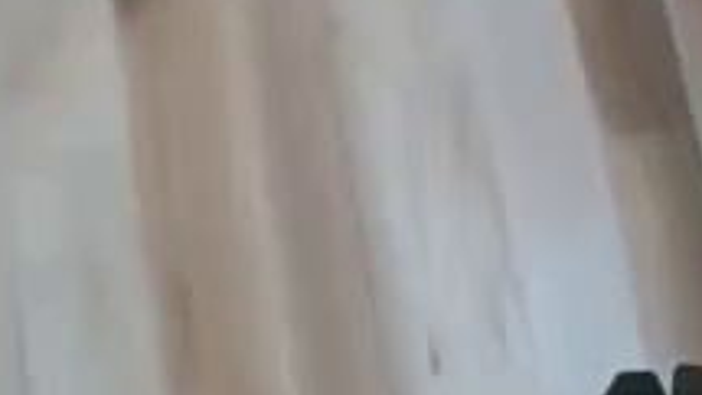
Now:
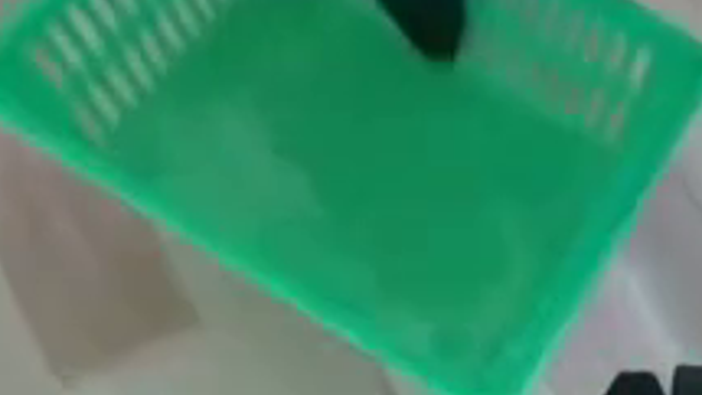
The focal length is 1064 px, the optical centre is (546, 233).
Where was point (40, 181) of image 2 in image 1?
out of view
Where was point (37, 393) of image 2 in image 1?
out of view
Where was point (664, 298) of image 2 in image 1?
out of view
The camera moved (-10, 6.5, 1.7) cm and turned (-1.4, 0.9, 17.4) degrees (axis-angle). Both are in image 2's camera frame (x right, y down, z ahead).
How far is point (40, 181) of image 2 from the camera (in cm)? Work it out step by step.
Match in image 1: out of view, so can't triangulate
Depth ≈ 34.0 cm
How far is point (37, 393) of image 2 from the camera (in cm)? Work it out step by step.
Match in image 1: out of view, so can't triangulate
Depth ≈ 32.3 cm
